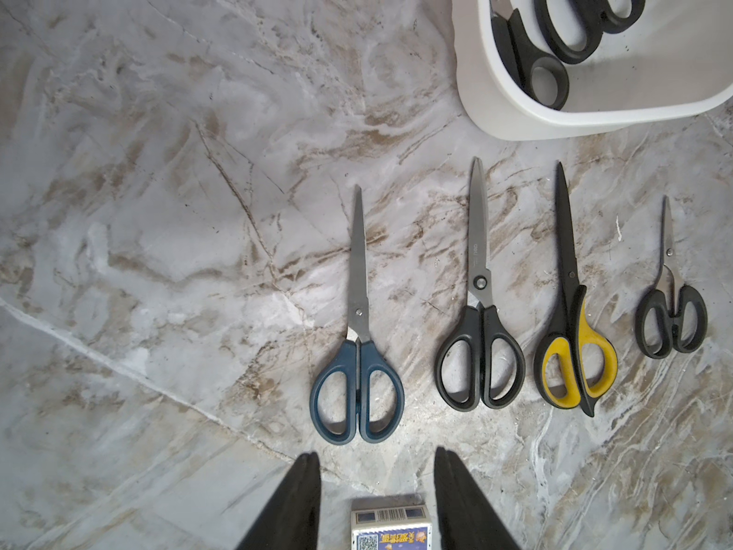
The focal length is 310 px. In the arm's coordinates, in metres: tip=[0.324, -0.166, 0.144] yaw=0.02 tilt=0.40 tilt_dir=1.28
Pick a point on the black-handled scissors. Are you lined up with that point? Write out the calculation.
Black-handled scissors: pixel (683, 293)
Going straight down, the gripper lands at: (357, 351)
Offset right in the picture ≈ 0.252 m
Offset up in the picture ≈ 0.034 m
Picture right, in the arm's axes = (cos(yaw), sin(yaw)) = (cos(0.02), sin(0.02)) = (1.000, 0.020)
Picture up, in the arm's axes = (-sin(yaw), cos(yaw)) = (-0.020, 1.000)
Move = offset right · picture right + offset up · picture up = 0.252 · (1.000, 0.020) + 0.034 · (-0.020, 1.000) = (0.251, 0.039) m
New position = tip + move = (0.324, -0.166) + (0.251, 0.039) = (0.575, -0.127) m
Length of the move = √(0.251² + 0.039²) = 0.254 m
Lined up (within 0.02 m)? 0.254 ≥ 0.02, so no
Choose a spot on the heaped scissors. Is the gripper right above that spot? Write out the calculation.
Heaped scissors: pixel (479, 330)
Going straight down, the gripper lands at: (357, 351)
Offset right in the picture ≈ 0.088 m
Offset up in the picture ≈ 0.010 m
Picture right, in the arm's axes = (cos(yaw), sin(yaw)) = (cos(0.02), sin(0.02)) = (1.000, 0.020)
Picture up, in the arm's axes = (-sin(yaw), cos(yaw)) = (-0.020, 1.000)
Move = offset right · picture right + offset up · picture up = 0.088 · (1.000, 0.020) + 0.010 · (-0.020, 1.000) = (0.088, 0.012) m
New position = tip + move = (0.324, -0.166) + (0.088, 0.012) = (0.412, -0.154) m
Length of the move = √(0.088² + 0.012²) = 0.089 m
Lined up (within 0.02 m)? 0.089 ≥ 0.02, so no
